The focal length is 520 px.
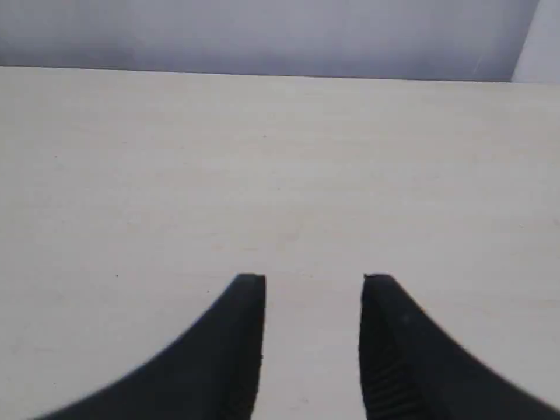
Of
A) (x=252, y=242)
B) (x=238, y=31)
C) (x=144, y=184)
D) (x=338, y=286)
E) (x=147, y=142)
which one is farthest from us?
(x=238, y=31)

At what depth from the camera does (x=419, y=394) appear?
0.230 feet

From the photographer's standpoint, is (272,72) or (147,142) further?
(272,72)

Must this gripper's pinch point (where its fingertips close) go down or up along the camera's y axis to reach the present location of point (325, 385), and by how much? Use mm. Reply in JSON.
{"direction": "down", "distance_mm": 76}

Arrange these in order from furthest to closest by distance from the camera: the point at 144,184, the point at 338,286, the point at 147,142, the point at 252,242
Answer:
1. the point at 147,142
2. the point at 144,184
3. the point at 252,242
4. the point at 338,286

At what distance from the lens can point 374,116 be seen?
579 mm

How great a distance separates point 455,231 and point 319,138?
183mm

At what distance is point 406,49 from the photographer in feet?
2.195

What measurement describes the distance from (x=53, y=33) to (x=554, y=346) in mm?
669

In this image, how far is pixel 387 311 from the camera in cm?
9.6

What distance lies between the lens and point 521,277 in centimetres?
36.9

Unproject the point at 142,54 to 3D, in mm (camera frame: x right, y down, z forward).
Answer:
(-181, -206, 698)

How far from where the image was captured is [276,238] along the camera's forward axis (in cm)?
40.3

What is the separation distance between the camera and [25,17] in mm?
677

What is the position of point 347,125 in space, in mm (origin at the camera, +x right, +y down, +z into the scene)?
(73, -91, 559)

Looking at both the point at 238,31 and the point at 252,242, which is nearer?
the point at 252,242

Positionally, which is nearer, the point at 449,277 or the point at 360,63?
the point at 449,277

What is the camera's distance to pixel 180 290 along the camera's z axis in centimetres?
35.6

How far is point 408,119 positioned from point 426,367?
528mm

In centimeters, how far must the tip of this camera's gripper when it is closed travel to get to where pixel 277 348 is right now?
20.6

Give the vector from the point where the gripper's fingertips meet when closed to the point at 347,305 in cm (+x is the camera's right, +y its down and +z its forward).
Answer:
(3.7, 4.0, 22.5)

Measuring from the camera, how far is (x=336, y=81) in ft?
2.158

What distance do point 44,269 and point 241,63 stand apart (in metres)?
0.417

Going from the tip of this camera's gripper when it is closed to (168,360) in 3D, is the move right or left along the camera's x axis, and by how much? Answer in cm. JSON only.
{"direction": "left", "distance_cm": 2.5}

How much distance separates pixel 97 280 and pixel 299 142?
0.247 meters

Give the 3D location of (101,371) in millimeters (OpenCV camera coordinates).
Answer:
(-100, 91, 304)
